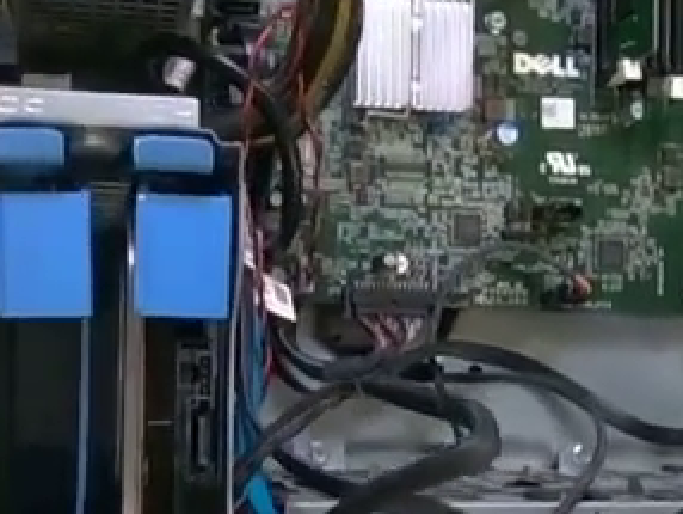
(1) Check which of point (660, 357) and point (134, 261) is farther from the camera.
Solution: point (660, 357)
(2) Guess how far point (416, 331) is from the lens. Roughly is fine. Say it as you would aloud.
Solution: three hundred fifty-seven millimetres
(3) For this image, is the camera closer to point (373, 118) or not, when compared with point (144, 488)? Yes or no?
Solution: no
